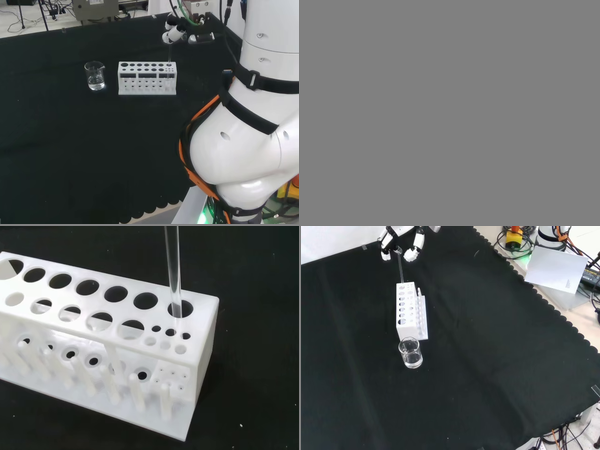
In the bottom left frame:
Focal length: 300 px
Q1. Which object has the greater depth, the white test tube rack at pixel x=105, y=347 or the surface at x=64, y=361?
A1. the surface at x=64, y=361

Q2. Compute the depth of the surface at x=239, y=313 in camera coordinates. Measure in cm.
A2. approximately 35.2 cm

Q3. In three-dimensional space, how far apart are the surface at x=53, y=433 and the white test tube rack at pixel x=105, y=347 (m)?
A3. approximately 0.109 m

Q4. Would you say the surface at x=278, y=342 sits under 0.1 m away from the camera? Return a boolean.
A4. false

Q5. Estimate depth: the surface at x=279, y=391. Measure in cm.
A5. approximately 29.6 cm

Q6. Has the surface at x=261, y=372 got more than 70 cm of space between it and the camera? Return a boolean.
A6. false

